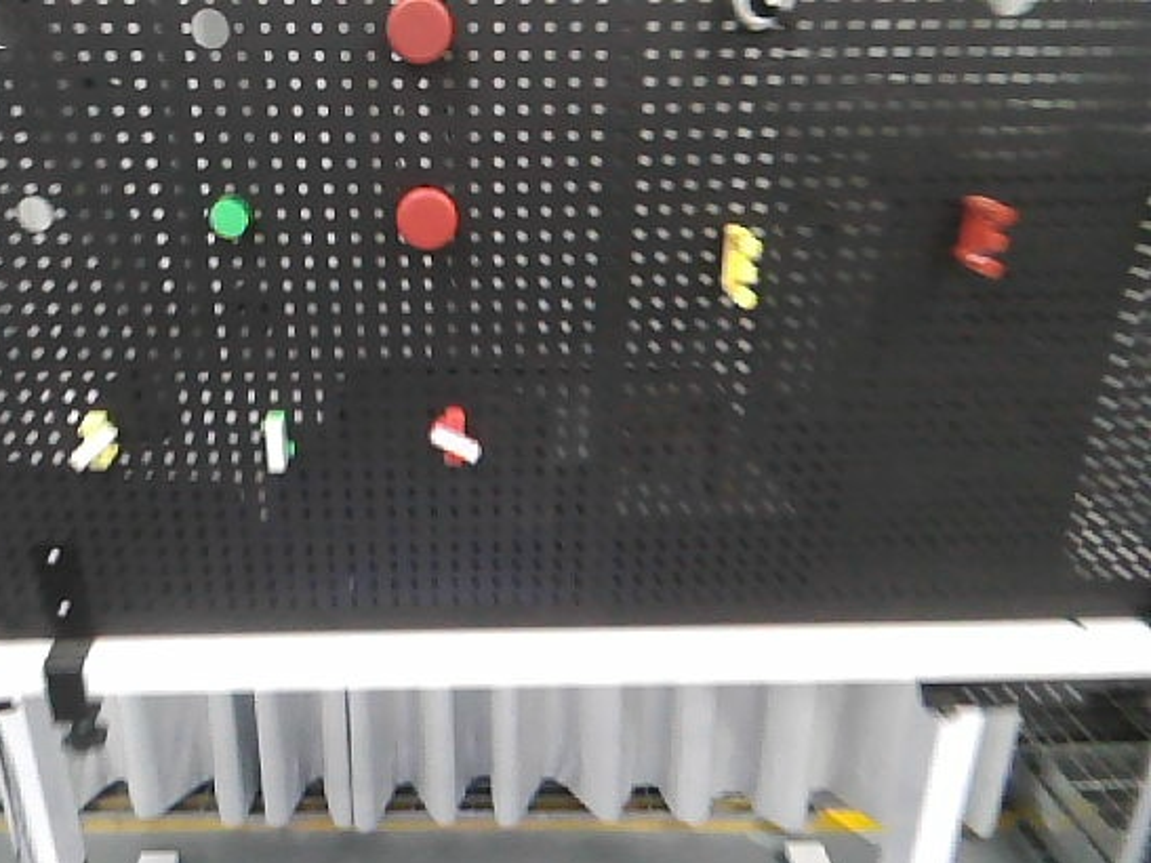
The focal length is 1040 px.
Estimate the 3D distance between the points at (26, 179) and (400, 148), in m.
0.244
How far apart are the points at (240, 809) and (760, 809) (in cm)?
89.8
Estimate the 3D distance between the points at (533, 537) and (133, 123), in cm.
39.9
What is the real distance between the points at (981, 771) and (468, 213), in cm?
147.6
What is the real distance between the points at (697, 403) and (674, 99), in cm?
20.6
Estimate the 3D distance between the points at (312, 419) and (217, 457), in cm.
7.6
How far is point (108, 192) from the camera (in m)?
0.676
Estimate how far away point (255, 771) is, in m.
1.770
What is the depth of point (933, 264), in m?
0.718
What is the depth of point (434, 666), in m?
0.813
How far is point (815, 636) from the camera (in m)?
0.834
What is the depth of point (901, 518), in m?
0.802
